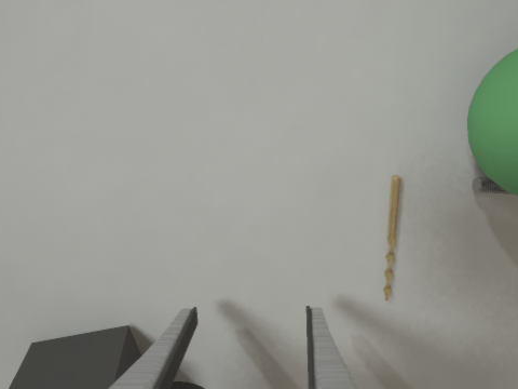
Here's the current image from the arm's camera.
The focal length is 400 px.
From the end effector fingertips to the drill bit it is 2.1 inches.
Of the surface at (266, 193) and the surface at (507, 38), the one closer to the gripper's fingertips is the surface at (266, 193).
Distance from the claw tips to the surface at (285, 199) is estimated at 1.5 inches.
